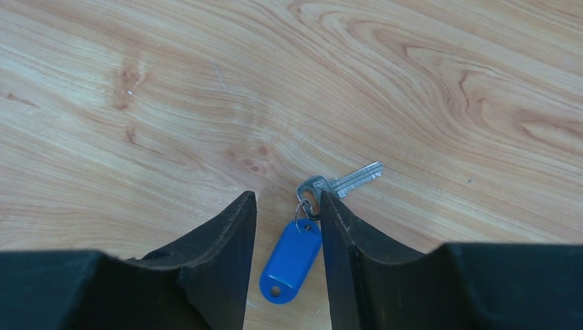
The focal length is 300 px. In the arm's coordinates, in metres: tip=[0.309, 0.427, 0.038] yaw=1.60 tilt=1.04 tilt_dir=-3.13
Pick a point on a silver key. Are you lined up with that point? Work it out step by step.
Silver key: pixel (316, 185)
Going straight down, the gripper lands at: (277, 200)
Offset right in the picture ≈ 0.022 m
Offset up in the picture ≈ 0.008 m
Picture right, in the arm's axes = (cos(yaw), sin(yaw)) = (cos(1.60), sin(1.60)) = (-0.029, 1.000)
Picture up, in the arm's axes = (-sin(yaw), cos(yaw)) = (-1.000, -0.029)
Move = offset right · picture right + offset up · picture up = 0.022 · (-0.029, 1.000) + 0.008 · (-1.000, -0.029) = (-0.009, 0.022) m
Target = tip + move = (0.309, 0.427) + (-0.009, 0.022) = (0.300, 0.449) m
Distance to move = √((-0.009)² + 0.022²) = 0.024 m
Lined up (within 0.02 m)? 0.024 ≥ 0.02, so no
